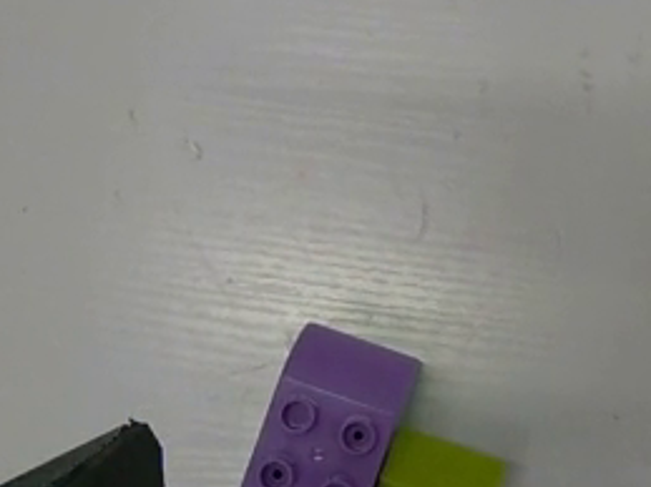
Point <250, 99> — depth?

0.313 m

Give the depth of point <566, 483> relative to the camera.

0.285 m

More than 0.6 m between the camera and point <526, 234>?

Nope

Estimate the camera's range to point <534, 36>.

0.305 m

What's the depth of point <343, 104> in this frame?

0.310 m

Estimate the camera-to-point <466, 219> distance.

0.300 m

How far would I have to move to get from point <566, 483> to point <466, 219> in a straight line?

0.086 m

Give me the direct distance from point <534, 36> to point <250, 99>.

0.090 m

